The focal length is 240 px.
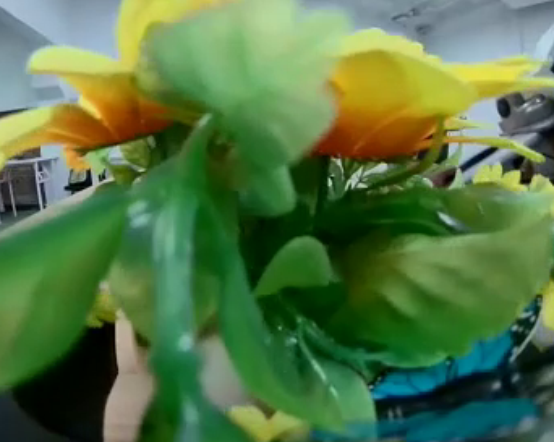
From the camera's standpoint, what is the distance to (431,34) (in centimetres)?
312.6

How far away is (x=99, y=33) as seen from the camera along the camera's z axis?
6.768 ft

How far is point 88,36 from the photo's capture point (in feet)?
6.64

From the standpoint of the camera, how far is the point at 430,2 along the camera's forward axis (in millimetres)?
2395

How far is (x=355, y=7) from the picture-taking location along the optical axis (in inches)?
111.20

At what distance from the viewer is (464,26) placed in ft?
8.37

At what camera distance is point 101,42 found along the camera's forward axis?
2.12m

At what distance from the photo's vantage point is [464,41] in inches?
104.38

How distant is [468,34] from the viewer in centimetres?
253.2
